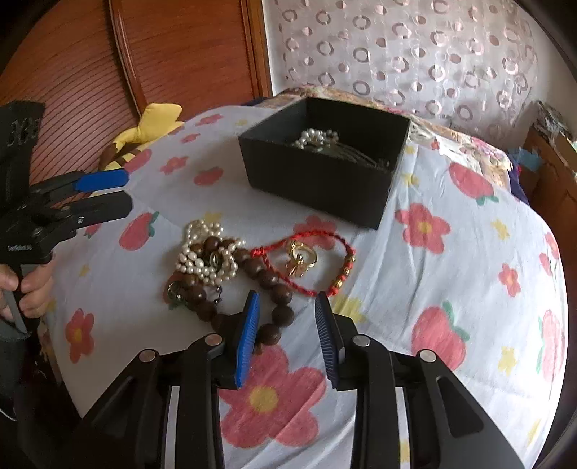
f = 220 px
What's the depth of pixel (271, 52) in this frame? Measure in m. Estimated at 1.551 metres.
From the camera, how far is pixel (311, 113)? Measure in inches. Approximately 9.2 inches.
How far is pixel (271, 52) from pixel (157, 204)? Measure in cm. approx 224.5 centimetres
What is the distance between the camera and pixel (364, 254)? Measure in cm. I'd estimate 15.6 centimetres.
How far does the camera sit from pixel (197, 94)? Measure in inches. Approximately 30.0 inches.
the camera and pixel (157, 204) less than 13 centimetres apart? no
